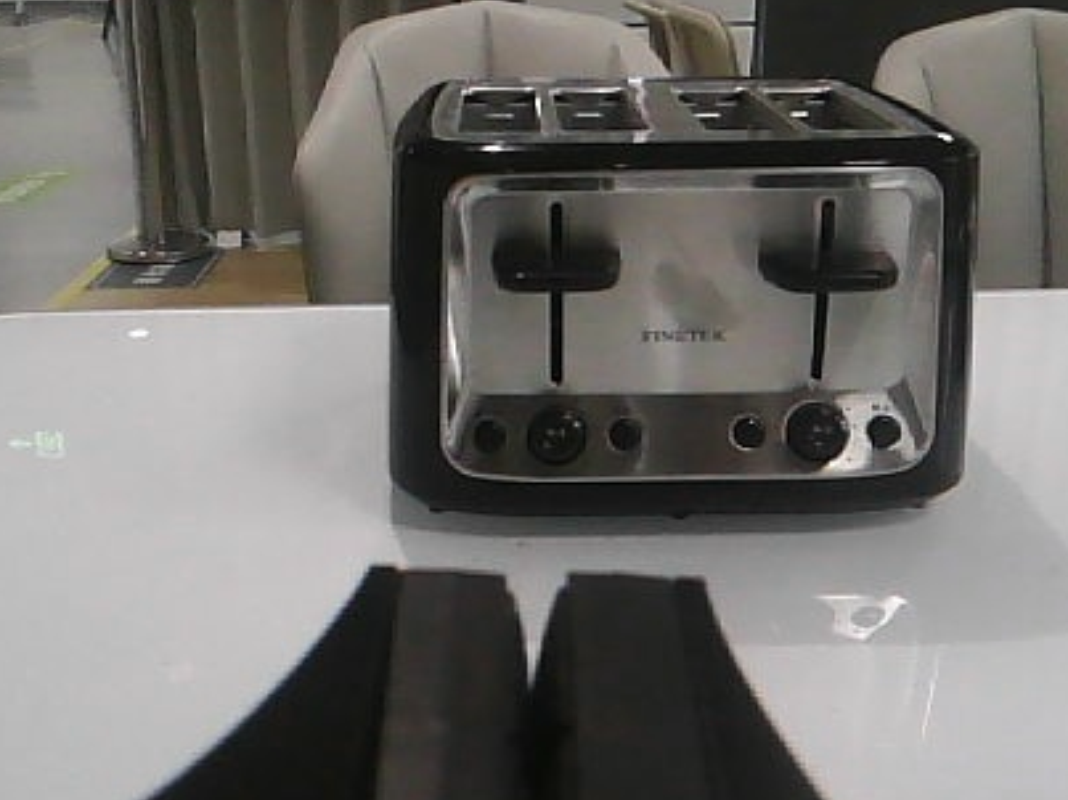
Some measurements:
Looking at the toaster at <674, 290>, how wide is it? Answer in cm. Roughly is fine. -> About 25 centimetres across.
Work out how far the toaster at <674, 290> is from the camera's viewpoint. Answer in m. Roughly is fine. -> It's about 0.56 metres away.
